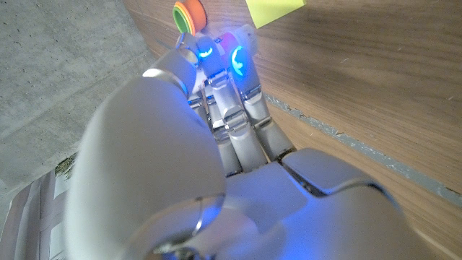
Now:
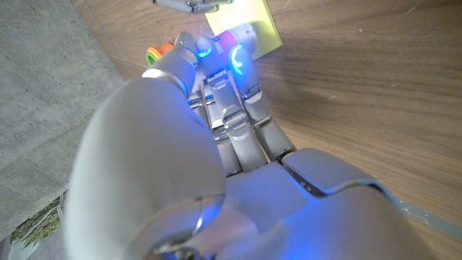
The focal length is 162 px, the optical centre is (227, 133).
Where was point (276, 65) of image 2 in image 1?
[297, 26]
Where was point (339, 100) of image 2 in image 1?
[351, 62]
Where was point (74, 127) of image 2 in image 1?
[99, 81]
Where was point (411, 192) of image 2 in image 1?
[399, 150]
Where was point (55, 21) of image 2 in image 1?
out of view
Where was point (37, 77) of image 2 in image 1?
[64, 28]
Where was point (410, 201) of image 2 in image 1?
[397, 158]
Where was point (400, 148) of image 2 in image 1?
[396, 109]
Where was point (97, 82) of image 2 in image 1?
[118, 38]
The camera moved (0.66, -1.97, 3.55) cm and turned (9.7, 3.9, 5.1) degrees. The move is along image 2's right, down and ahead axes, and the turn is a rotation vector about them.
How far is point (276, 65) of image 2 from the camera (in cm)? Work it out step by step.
Match in image 1: (297, 26)
Lens distortion: small, but non-square pixels can throw off triangulation
Depth ~ 17.3 cm
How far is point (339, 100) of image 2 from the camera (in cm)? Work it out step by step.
Match in image 1: (351, 62)
Lens distortion: small, but non-square pixels can throw off triangulation
Depth ~ 14.9 cm
